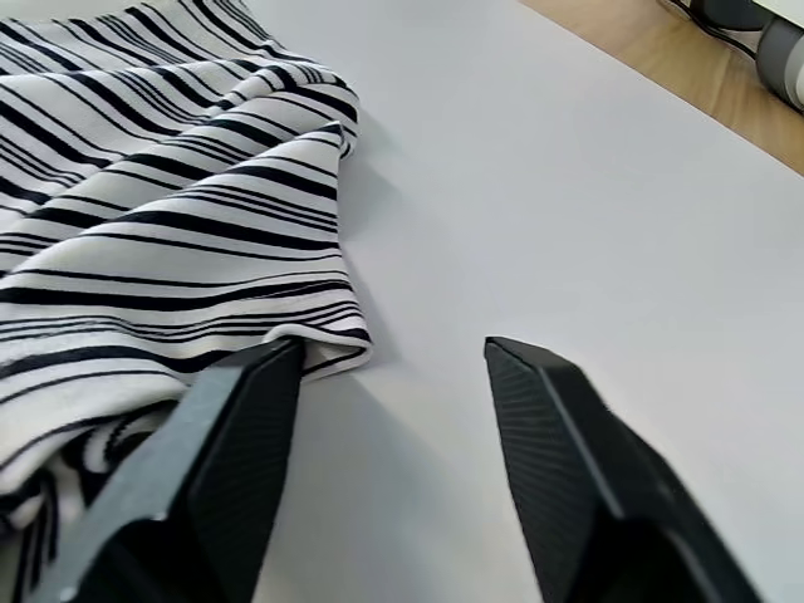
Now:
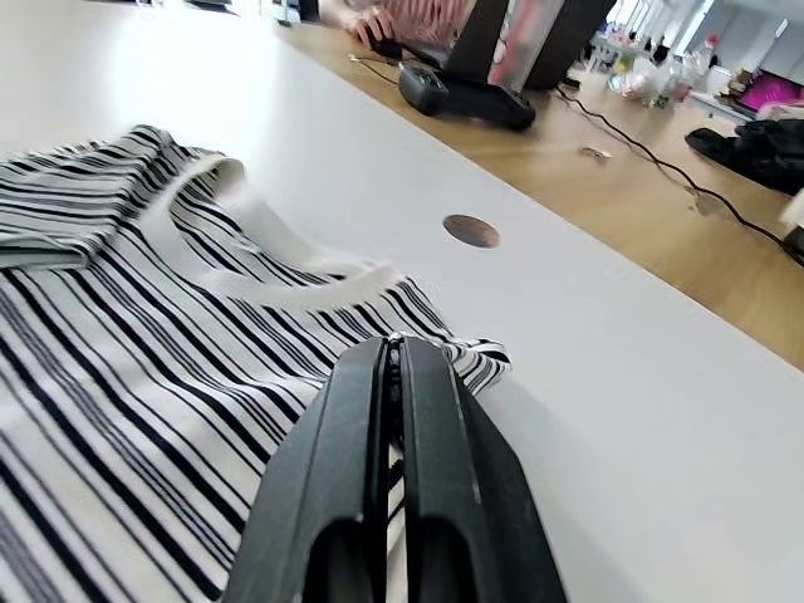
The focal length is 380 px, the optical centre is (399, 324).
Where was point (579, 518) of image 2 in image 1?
[454, 236]
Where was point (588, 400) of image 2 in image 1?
[473, 135]
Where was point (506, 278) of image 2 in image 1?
[379, 18]
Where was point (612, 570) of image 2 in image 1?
[488, 277]
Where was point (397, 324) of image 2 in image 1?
[207, 37]
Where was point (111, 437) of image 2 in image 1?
out of view
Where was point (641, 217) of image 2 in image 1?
out of view
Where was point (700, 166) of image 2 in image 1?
out of view
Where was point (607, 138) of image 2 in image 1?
out of view
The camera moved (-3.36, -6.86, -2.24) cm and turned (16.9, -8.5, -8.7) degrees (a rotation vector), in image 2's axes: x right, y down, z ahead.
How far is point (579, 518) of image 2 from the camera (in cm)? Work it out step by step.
Match in image 1: (454, 236)
Lens distortion: small
Without the rotation = (454, 236) rotated by (-16.9, 8.5, 8.7) degrees = (516, 362)
Disparity in y = 362 − 518 = -156 px
Pixels from centre = 362 − 324 = 38 px
Depth = (focal length × move down − pixels from centre × move ahead) / disparity = (380 × (-6.86) − 38 × (-2.24)) / (-156) = (-2606.8 − (-85.12)) / (-156) = -2521.68 / (-156) = 16.2 cm
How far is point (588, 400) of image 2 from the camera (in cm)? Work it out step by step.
Match in image 1: (473, 135)
Lens distortion: small
Without the rotation = (473, 135) rotated by (-16.9, 8.5, 8.7) degrees = (543, 271)
Disparity in y = 271 − 400 = -129 px
Pixels from centre = 271 − 324 = -53 px
Depth = (focal length × move down − pixels from centre × move ahead) / disparity = (380 × (-6.86) − (-53) × (-2.24)) / (-129) = (-2606.8 − 118.72) / (-129) = -2725.52 / (-129) = 21.1 cm
